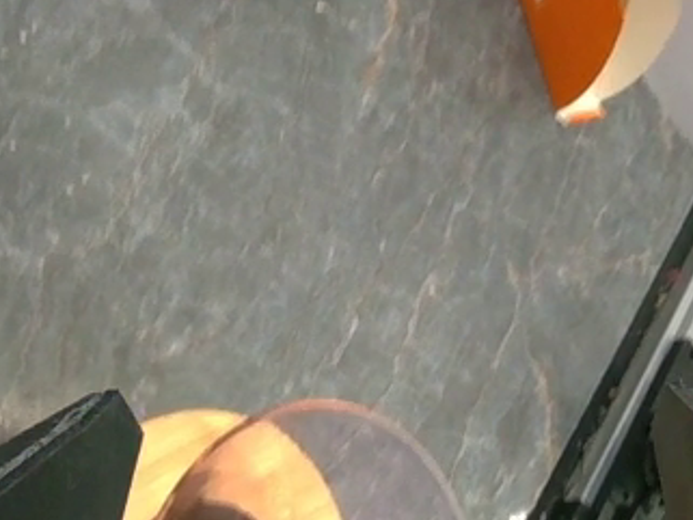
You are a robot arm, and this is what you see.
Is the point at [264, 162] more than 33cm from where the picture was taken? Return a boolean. True
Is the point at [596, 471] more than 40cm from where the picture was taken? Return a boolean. True
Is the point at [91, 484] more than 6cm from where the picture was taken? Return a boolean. True
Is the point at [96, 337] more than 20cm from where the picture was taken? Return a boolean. True
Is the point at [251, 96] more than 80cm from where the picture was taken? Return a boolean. False
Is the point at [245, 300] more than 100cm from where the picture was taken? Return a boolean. False
